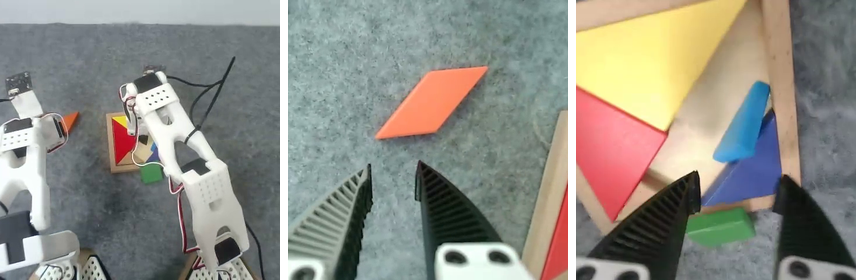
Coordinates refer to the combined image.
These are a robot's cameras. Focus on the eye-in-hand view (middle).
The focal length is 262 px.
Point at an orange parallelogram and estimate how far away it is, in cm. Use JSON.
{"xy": [432, 101], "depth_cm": 14.9}
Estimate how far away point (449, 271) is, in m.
0.064
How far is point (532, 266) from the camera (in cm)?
17.2
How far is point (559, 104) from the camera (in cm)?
16.2
